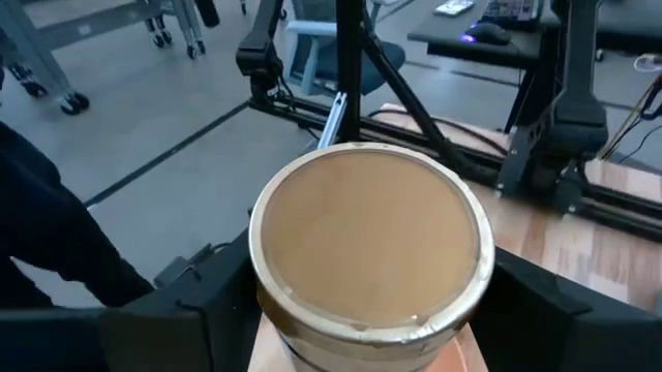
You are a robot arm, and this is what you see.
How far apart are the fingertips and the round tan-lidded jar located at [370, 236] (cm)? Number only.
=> 2.5
